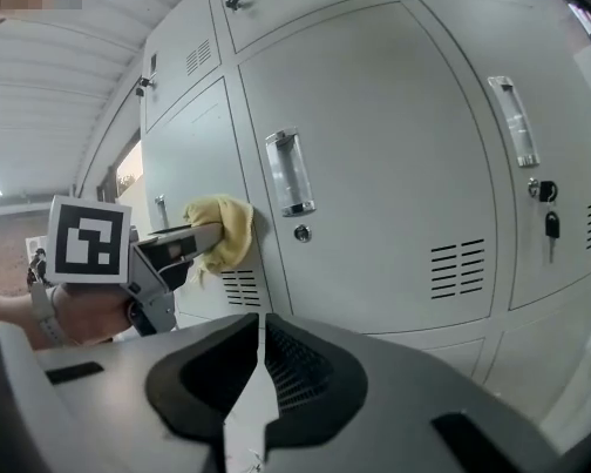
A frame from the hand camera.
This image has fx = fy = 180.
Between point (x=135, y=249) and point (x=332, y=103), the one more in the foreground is point (x=135, y=249).
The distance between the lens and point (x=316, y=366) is 67 mm.
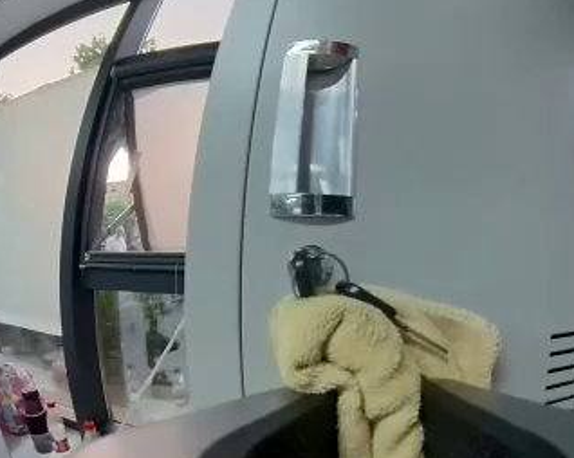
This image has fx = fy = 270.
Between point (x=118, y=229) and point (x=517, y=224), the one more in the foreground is point (x=517, y=224).
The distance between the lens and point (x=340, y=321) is 85 mm.
